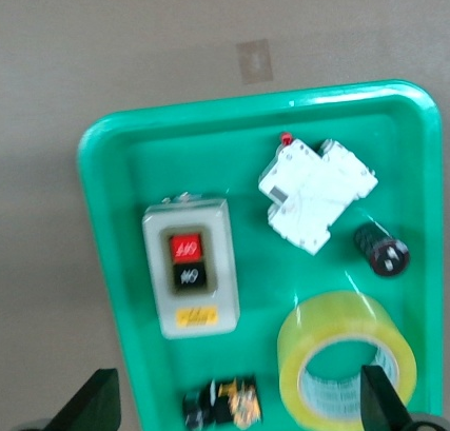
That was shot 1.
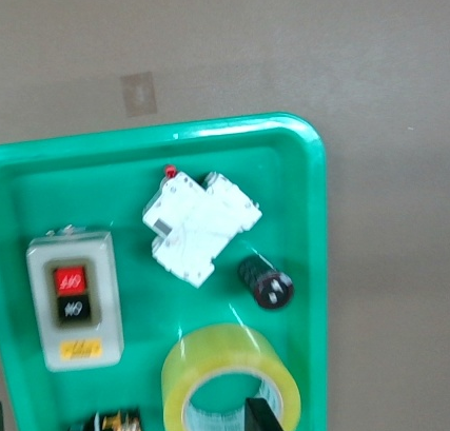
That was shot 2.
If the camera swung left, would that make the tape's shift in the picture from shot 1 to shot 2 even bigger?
No.
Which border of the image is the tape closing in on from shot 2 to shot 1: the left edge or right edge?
Right edge.
